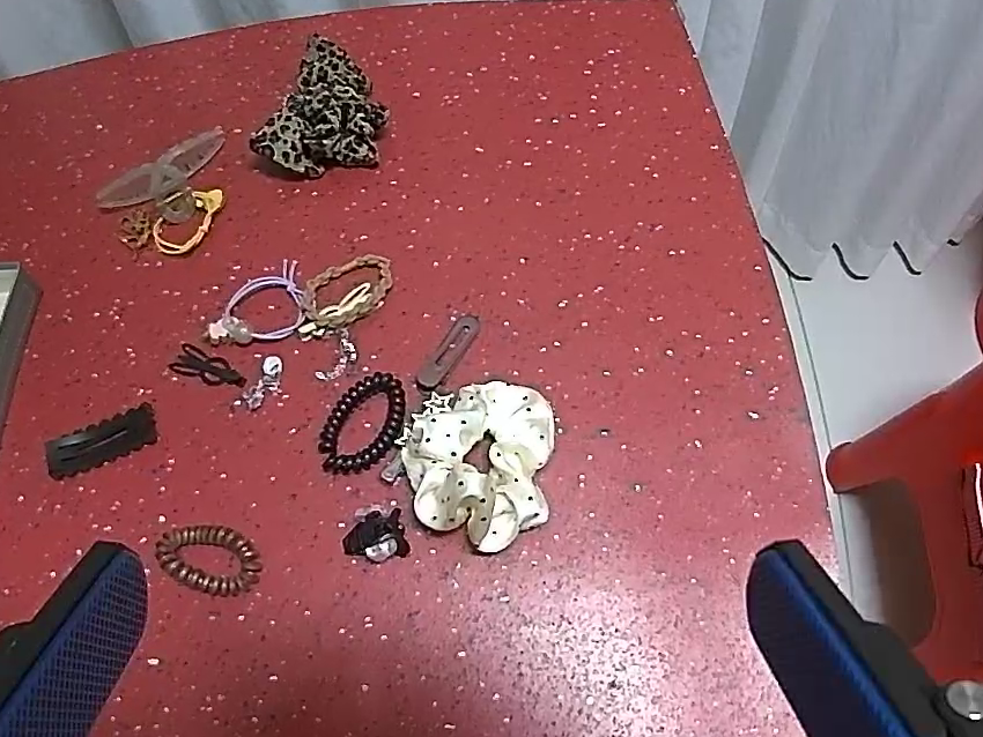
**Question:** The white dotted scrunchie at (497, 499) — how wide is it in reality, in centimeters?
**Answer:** 7.0 centimeters

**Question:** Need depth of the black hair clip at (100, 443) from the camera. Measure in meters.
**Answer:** 0.396 meters

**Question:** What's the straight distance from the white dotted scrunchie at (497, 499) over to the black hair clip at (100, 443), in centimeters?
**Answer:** 24.1 centimeters

